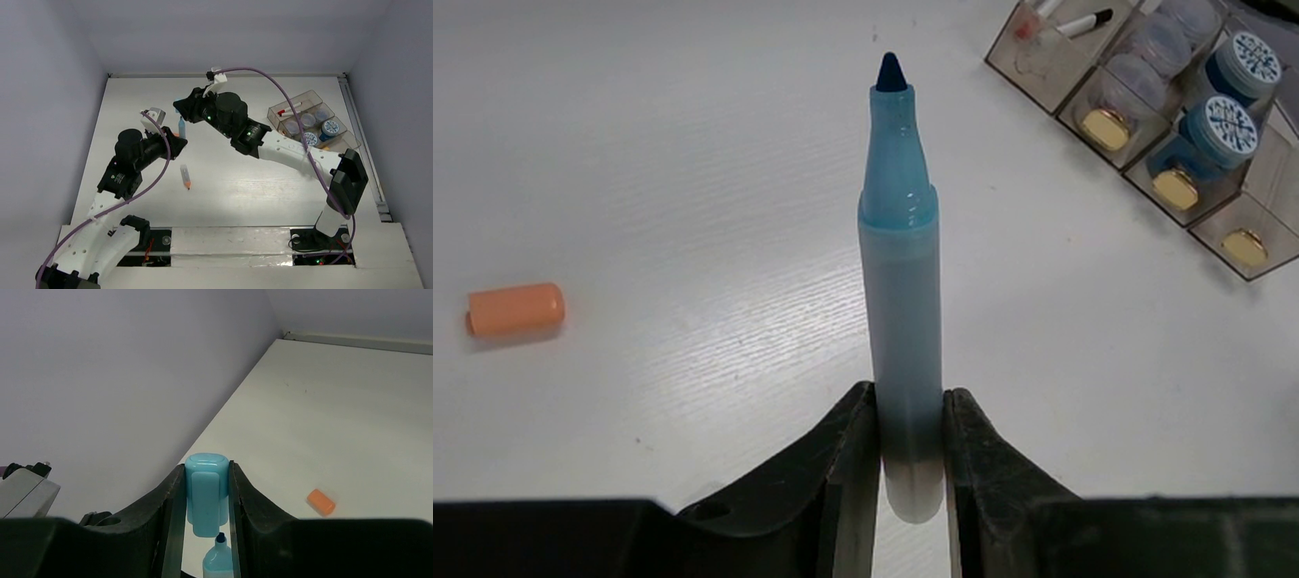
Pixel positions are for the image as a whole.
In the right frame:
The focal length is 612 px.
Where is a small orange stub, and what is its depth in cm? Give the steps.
Pixel: (513, 309)
Opposite edges: (511, 289), (518, 334)
Span in the image = √((518 − 511)² + (334 − 289)²) = 46 px
Actual span ≈ 2.4 cm
Depth = focal length × actual span / span in the image = 612 × 2.4 / 46 = 31.9 cm
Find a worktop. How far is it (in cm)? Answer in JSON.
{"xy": [667, 150], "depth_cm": 38.5}
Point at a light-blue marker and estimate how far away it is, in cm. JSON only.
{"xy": [901, 290], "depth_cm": 11.0}
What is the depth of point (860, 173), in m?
0.438
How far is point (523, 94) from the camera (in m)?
0.361
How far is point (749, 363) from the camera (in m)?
0.359
